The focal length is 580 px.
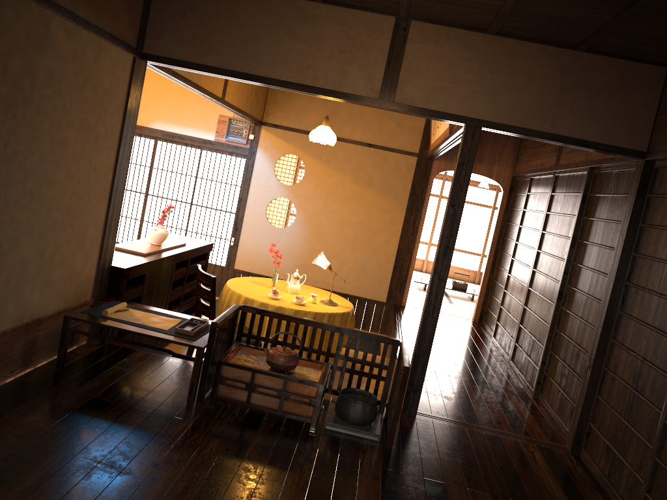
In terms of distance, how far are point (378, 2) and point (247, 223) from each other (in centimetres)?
475

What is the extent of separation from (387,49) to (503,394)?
2.98m

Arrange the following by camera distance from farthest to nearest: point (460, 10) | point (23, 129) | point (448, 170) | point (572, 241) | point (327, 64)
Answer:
point (448, 170) > point (572, 241) > point (327, 64) > point (460, 10) > point (23, 129)

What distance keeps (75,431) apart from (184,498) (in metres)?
0.74

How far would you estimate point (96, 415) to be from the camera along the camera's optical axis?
3.03m

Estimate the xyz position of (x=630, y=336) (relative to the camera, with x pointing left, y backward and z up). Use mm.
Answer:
(-1823, -3539, -631)

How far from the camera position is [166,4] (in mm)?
3920

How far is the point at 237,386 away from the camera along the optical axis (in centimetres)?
340

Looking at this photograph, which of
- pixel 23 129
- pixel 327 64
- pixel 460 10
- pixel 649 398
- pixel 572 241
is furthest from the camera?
pixel 572 241

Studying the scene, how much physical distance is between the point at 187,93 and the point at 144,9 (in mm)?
4114

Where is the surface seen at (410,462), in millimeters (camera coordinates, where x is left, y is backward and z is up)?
(-430, -3248, -1290)

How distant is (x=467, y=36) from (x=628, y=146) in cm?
126

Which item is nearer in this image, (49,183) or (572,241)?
(49,183)

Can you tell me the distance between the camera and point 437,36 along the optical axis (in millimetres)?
3775

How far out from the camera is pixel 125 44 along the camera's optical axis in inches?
146

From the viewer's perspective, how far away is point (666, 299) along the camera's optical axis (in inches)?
125

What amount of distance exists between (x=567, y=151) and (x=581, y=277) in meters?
1.44

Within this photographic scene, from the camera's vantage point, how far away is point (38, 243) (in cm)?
324

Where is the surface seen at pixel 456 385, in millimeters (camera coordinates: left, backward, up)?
(-1030, -4843, -1274)

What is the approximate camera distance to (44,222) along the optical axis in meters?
3.26

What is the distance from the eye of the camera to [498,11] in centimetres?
333

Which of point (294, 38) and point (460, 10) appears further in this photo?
point (294, 38)
